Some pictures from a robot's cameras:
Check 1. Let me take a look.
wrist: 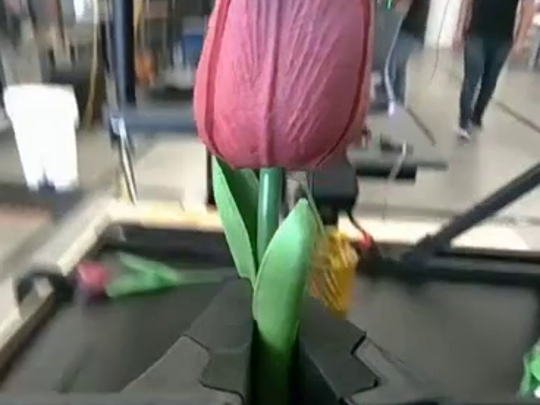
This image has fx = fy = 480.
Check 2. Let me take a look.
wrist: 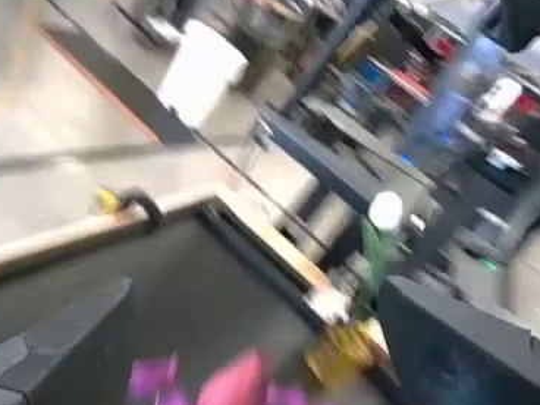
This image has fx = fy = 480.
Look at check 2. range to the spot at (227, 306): 30 inches
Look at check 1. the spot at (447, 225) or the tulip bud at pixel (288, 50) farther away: the spot at (447, 225)
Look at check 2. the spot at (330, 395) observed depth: 30 inches
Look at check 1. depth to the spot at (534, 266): 30 inches
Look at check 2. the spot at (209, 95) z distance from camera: 134 inches
